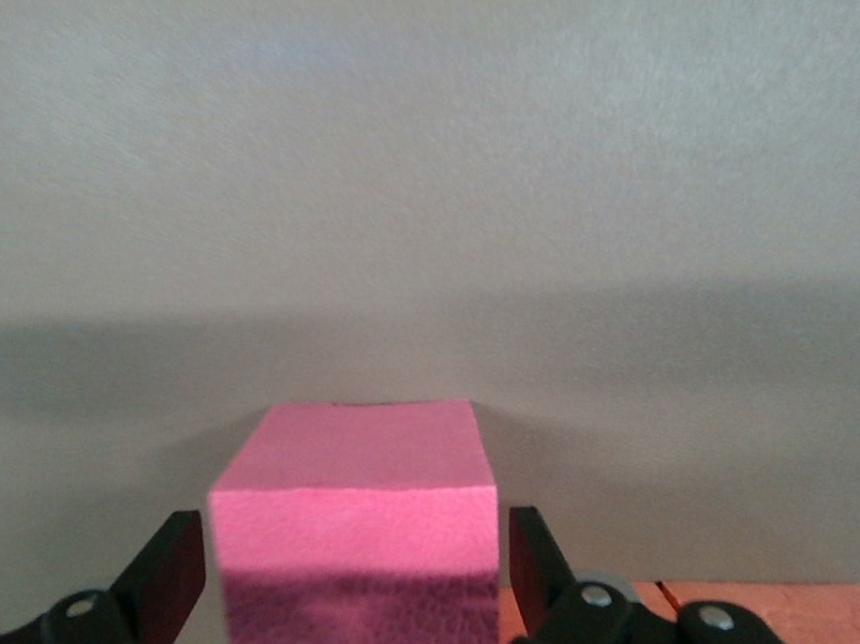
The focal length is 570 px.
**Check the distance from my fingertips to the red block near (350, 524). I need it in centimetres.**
4 cm, roughly.

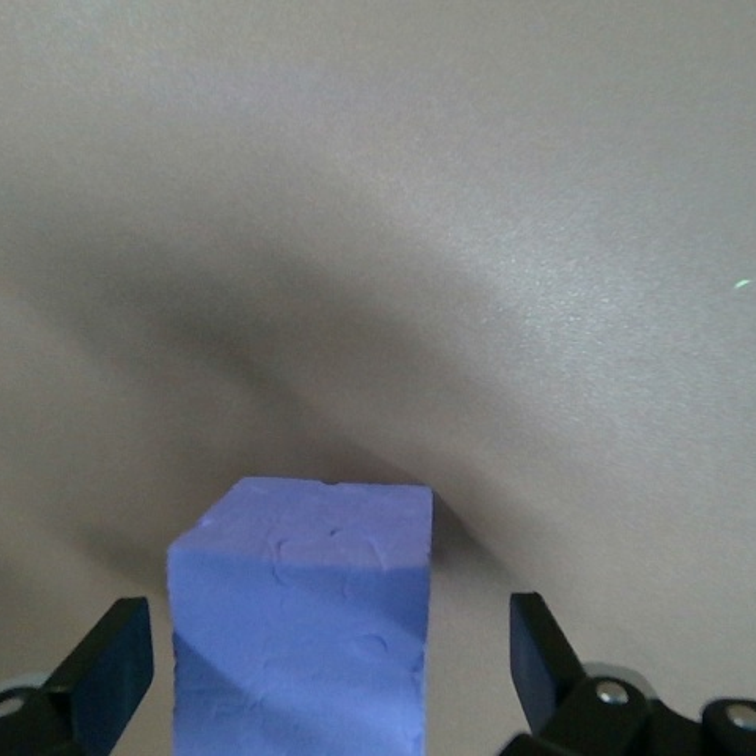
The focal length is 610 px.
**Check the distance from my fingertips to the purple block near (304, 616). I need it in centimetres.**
4 cm, roughly.

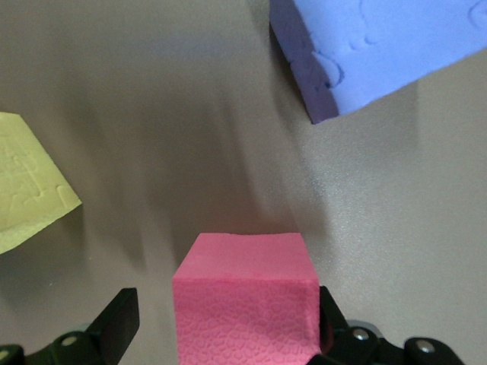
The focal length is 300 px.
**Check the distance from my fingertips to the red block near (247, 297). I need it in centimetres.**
5 cm, roughly.

